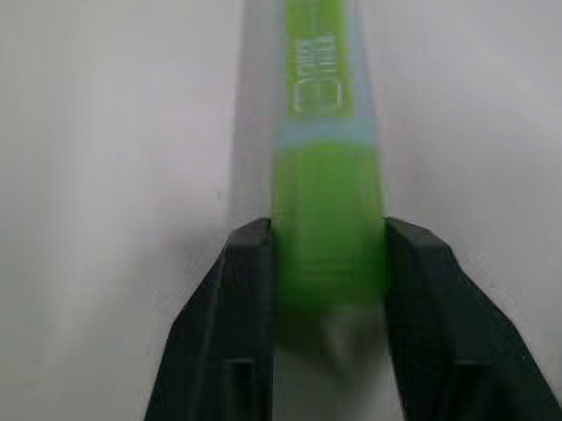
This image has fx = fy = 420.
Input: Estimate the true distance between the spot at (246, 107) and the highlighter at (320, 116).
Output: Approximately 3.4 centimetres.
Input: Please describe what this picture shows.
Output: A blurry close-up shows a long green and pale blue item between two dark gripper fingers, against a plain whitish-grey surface.
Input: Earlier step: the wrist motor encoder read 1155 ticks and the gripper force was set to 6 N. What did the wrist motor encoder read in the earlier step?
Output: The wrist motor encoder read 1155 ticks.
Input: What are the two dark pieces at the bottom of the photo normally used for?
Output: They are gripper fingers, used for grasping and holding objects.
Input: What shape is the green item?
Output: It is long and narrow, like a straight bar.
